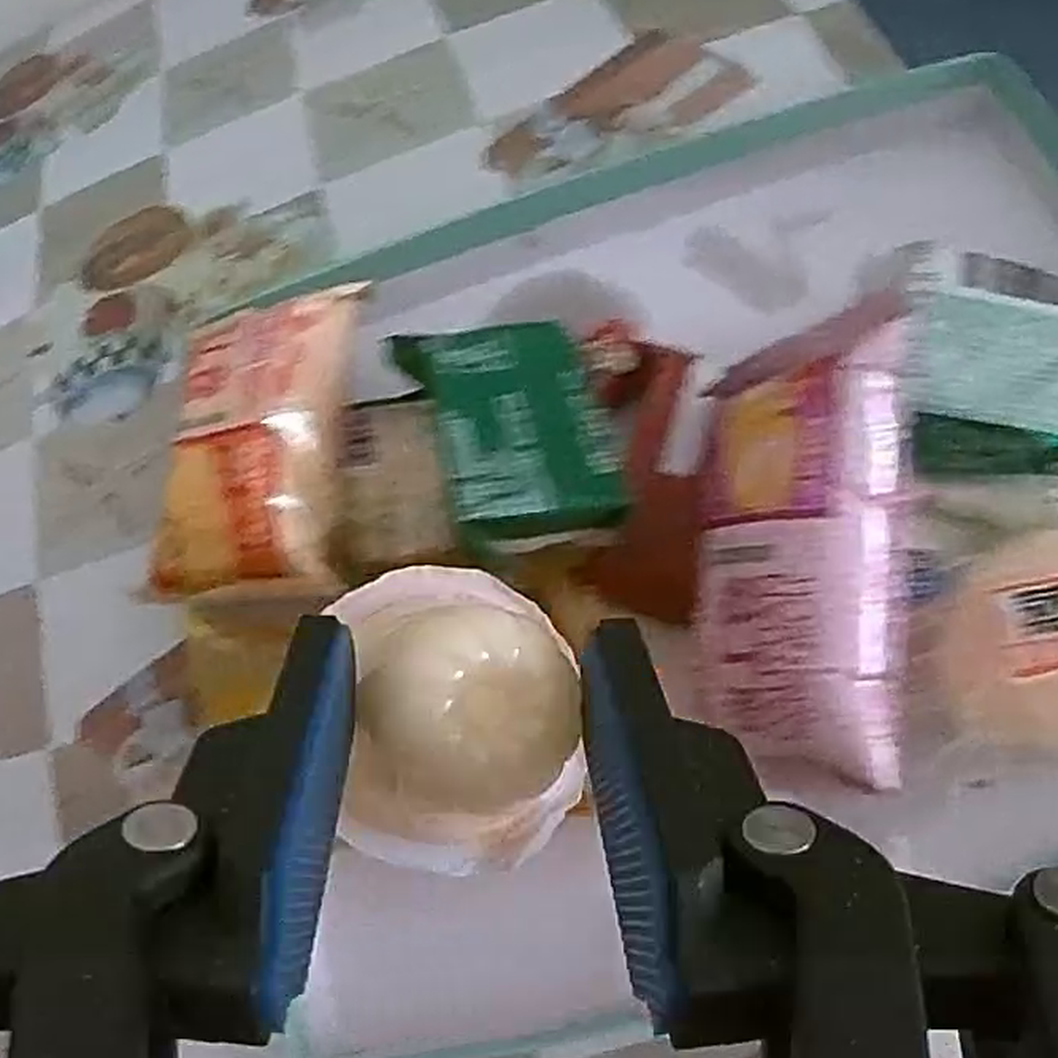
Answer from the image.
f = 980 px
Question: If the camera were level and pointing due south, would the pink packet at (803, 460) be toward the west or east? Format: JSON
Answer: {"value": "west"}

Question: After mirroring the image left-to-right, would the pink packet at (803, 460) sit to the left or right of the green packet at (530, 454)? Format: JSON
Answer: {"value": "left"}

